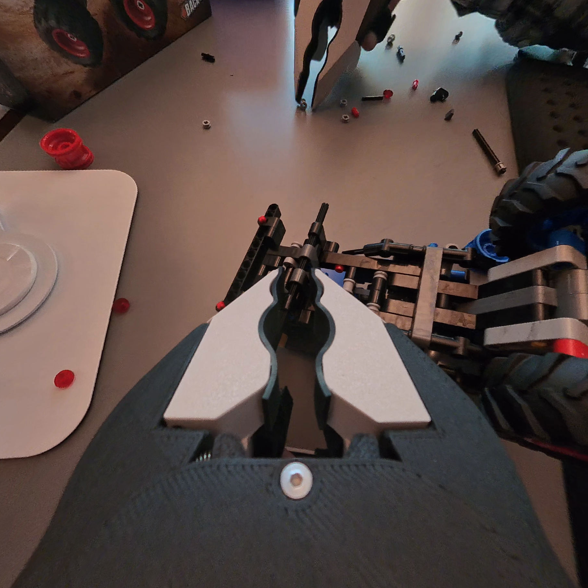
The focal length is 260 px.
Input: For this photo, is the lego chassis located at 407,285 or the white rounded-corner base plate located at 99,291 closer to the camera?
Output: Should be the lego chassis.
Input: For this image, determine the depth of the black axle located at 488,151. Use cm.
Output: Estimated at 26.2 centimetres.
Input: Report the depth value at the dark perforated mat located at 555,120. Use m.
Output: Somewhere near 0.260 metres.
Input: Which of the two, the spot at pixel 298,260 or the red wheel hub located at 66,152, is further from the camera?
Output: The red wheel hub located at 66,152.
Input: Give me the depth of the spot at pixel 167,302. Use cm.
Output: The camera is 19.6 centimetres from the spot at pixel 167,302.
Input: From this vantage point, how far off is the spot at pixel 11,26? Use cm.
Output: The spot at pixel 11,26 sits about 21.9 centimetres away.
